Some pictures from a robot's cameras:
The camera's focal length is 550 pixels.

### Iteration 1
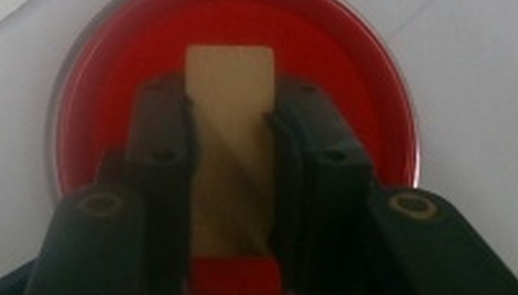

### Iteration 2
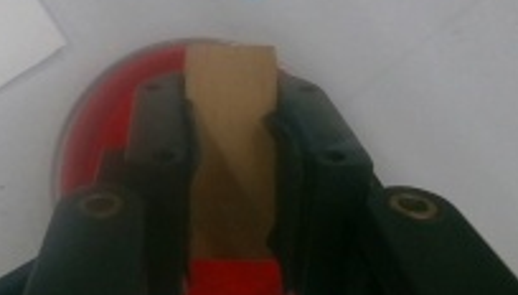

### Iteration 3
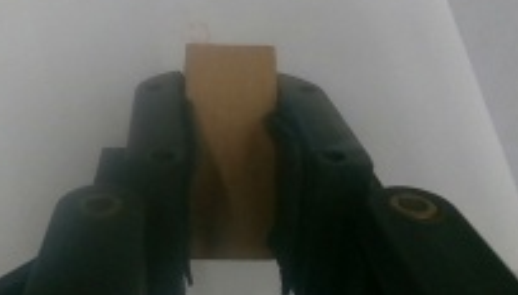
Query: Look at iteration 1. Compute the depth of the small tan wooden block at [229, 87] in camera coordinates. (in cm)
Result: 9.3 centimeters.
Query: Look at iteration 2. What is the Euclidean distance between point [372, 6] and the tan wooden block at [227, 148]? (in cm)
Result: 10.8 centimeters.
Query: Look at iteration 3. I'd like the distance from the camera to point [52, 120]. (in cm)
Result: 12.8 centimeters.
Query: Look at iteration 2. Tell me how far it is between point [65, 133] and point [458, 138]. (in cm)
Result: 12.1 centimeters.
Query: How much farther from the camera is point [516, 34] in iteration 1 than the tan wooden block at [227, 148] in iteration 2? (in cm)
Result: 5.4 centimeters.
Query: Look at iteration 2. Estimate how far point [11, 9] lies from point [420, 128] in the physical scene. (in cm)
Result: 13.0 centimeters.
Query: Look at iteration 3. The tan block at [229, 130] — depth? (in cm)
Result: 9.8 centimeters.
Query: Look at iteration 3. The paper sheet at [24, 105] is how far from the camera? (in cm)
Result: 12.7 centimeters.
